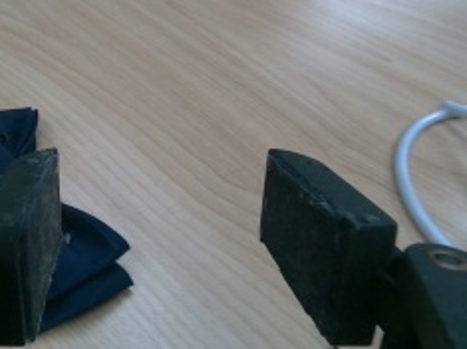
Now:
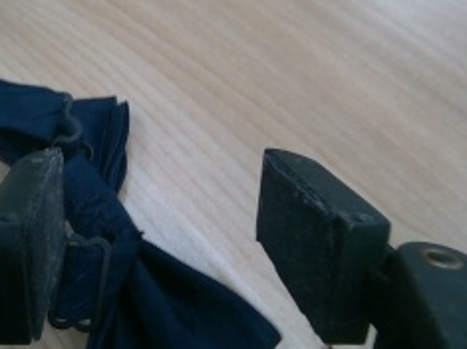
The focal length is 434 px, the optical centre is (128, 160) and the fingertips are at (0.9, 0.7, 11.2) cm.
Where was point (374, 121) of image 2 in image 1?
[217, 118]
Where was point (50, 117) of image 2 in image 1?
out of view
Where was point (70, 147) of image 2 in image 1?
out of view
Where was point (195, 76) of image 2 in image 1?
[92, 93]
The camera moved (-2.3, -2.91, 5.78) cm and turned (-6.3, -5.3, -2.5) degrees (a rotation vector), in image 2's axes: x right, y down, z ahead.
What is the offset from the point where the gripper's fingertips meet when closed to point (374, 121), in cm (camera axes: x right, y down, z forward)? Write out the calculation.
In image 1: (217, 118)
Lens distortion: small
Corrected for the turn = (217, 118) rotated by (6.3, 5.3, 2.5) degrees = (265, 72)
Shift in x = 265 - 374 = -109 px
Pixels from centre = 265 - 128 = 137 px
Depth = (focal length * move right - pixels from centre * move ahead) / shift = (434 * (-2.3) - 137 * 5.78) / (-109) = (-998.2 - 791.86) / (-109) = -1790.06 / (-109) = 16.4 cm
Right of the camera = (x - centre x) * depth / focal length = (374 - 128) * 16.4 / 434 = 9.3 cm
Down from the camera = (y - centre y) * depth / focal length = (121 - 160) * 16.4 / 434 = -1.5 cm
From the fingertips = (right, down, depth) - fingertips = (9.3, -1.5, 16.4) - (0.9, 0.7, 11.2) = (8.4, -2.2, 5.2) cm
Would the fingertips close on that exact spot? no
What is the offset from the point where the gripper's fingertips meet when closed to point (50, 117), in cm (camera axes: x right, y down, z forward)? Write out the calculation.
In image 1: out of view, so can't triangulate
Depth by eye: about 14.4 cm
Right of the camera = (x - centre x) * depth / focal length = (50 - 128) * 14.4 / 434 = -2.6 cm
Down from the camera = (y - centre y) * depth / focal length = (117 - 160) * 14.4 / 434 = -1.4 cm
From the fingertips = (right, down, depth) - fingertips = (-2.6, -1.4, 14.4) - (0.9, 0.7, 11.2) = (-3.5, -2.1, 3.2) cm
Would the fingertips close on that exact spot? no
